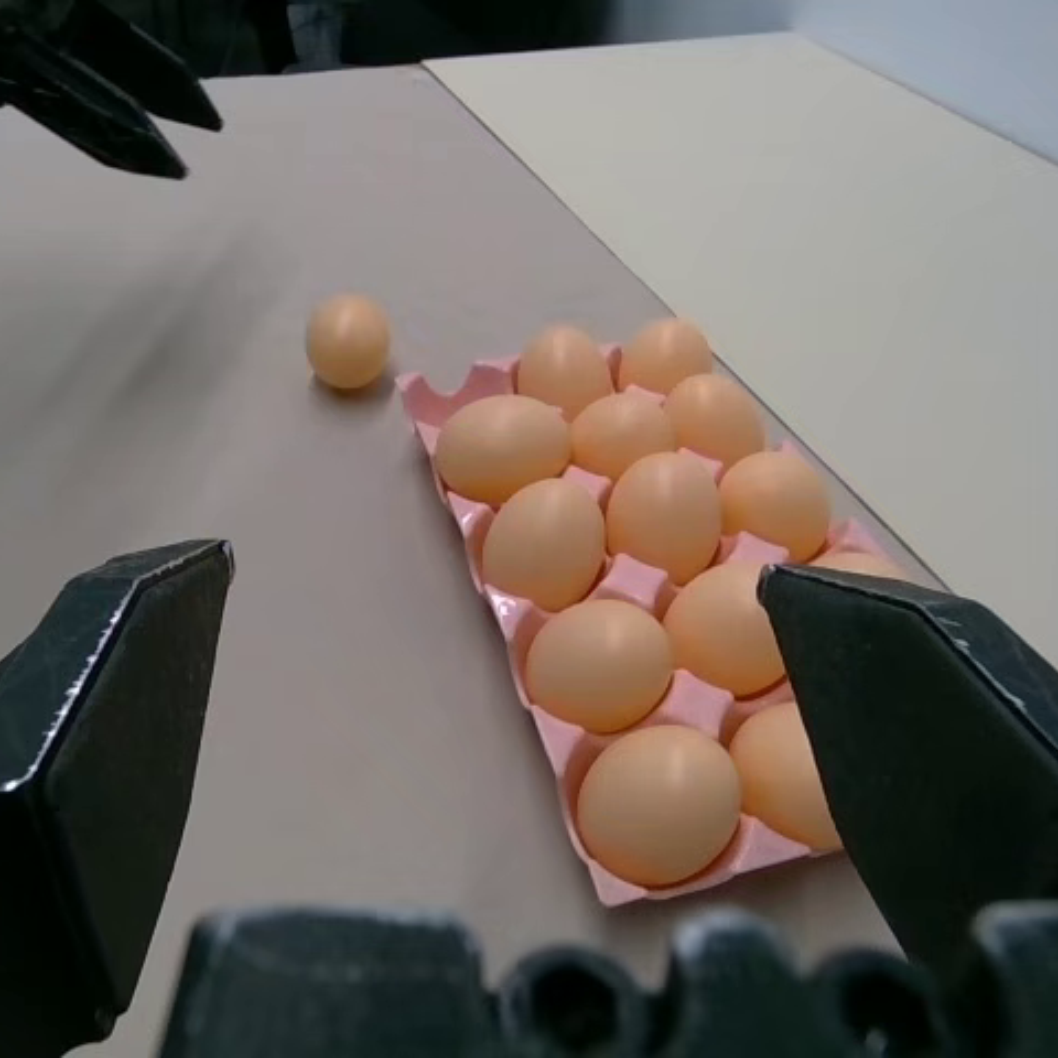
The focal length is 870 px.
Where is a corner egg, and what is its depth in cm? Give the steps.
Location: (503, 441)
Edges: (442, 474), (558, 416)
Span in the image = sqrt((558 - 442)^2 + (474 - 416)^2) = 130 px
Physical span ≈ 5.1 cm
Depth = focal length * physical span / span in the image = 870 * 5.1 / 130 = 34.1 cm
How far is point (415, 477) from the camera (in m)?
0.371
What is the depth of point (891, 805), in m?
0.077
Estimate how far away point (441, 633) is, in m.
0.313
